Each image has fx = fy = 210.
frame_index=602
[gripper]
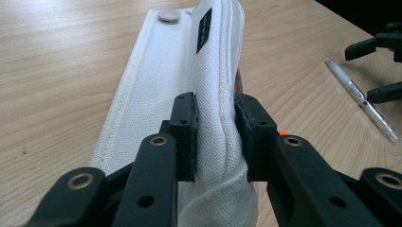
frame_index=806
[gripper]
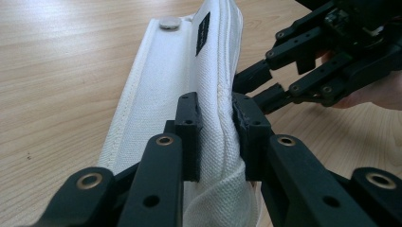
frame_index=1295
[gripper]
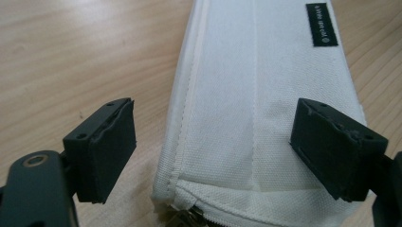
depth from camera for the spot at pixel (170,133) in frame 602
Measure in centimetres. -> 8.2
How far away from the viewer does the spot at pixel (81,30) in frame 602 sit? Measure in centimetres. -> 22.8
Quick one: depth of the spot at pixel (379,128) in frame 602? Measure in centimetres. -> 26.4
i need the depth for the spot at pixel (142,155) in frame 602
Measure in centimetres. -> 6.8
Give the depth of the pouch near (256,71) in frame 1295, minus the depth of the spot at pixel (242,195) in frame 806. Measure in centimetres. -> 5.7
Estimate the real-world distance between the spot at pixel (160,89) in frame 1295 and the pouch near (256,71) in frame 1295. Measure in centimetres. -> 7.3
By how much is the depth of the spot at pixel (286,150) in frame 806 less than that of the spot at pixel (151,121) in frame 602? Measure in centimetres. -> 10.6
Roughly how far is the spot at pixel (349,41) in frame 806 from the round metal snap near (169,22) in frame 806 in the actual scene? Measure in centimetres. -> 20.5
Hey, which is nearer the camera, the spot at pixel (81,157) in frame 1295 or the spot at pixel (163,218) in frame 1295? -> spot at pixel (81,157) in frame 1295
